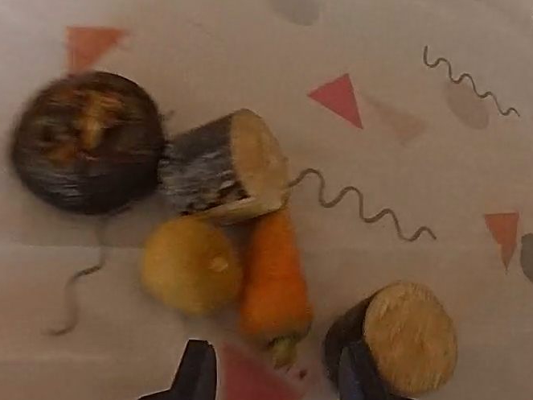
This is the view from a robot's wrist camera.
**Is it true or false that the orange carrot lies on the side of the dark round fruit at (x=91, y=140) opposite the right?**
false

**If the photo is trimmed a little at a time from the top, which of the small yellowish round fruit at (x=191, y=265) or the dark round fruit at (x=91, y=140) gets cut off first?**
the dark round fruit

**In a top-to-bottom list of what's in the photo, would the dark round fruit at (x=91, y=140) be placed after the orange carrot?**
no

**Would the small yellowish round fruit at (x=191, y=265) have to move leftward in the image to sit directly above or below the orange carrot?**
no

**If objects are stored in an array ordered by image column, with index 0 at the left, which gets the last index: the dark round fruit at (x=91, y=140) or the small yellowish round fruit at (x=191, y=265)?**
the small yellowish round fruit

